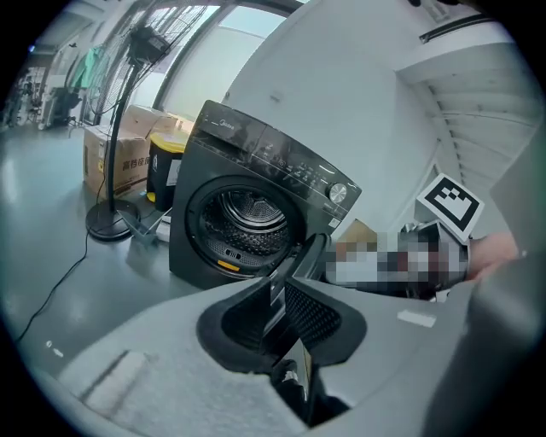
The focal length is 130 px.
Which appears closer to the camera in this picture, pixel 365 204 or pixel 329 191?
pixel 329 191

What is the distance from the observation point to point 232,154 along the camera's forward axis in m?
0.336

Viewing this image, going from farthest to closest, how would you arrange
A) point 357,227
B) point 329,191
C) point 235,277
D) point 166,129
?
point 357,227 → point 166,129 → point 235,277 → point 329,191

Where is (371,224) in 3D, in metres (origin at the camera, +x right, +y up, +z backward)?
(1.192, -0.114, -1.369)

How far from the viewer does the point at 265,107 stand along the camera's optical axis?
84.8 centimetres

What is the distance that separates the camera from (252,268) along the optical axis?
0.563 m

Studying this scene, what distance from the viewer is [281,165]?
0.348m

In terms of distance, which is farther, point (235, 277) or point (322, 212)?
point (235, 277)

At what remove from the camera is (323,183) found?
37.6 cm

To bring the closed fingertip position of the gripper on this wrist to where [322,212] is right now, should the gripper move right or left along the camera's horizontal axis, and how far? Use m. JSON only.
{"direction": "right", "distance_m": 0.153}

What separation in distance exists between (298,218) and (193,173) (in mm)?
374

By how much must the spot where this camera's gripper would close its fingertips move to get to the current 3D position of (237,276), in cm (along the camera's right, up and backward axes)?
(-17.9, -22.6, -44.1)

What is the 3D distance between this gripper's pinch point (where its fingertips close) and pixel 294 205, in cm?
31.1

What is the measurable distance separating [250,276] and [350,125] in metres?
1.370

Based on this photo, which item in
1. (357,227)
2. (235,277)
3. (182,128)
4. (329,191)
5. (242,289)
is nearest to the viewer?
(242,289)

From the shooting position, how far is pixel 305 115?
2.889ft

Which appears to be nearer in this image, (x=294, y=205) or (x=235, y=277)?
(x=294, y=205)

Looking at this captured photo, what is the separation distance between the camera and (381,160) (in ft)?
3.391

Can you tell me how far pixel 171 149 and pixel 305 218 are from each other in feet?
3.047

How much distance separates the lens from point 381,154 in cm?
100.7

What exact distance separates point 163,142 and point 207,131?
0.688 m

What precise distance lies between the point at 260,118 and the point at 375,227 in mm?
1756

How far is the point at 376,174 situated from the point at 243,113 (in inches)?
55.29

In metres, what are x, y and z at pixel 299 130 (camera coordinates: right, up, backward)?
(0.206, 0.700, -0.932)

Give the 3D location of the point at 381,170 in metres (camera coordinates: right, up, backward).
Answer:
(1.121, 0.476, -1.080)

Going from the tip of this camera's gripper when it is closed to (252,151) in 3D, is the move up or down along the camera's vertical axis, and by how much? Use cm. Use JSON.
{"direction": "up", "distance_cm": 23.1}

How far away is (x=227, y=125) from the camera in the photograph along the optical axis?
30.4 cm
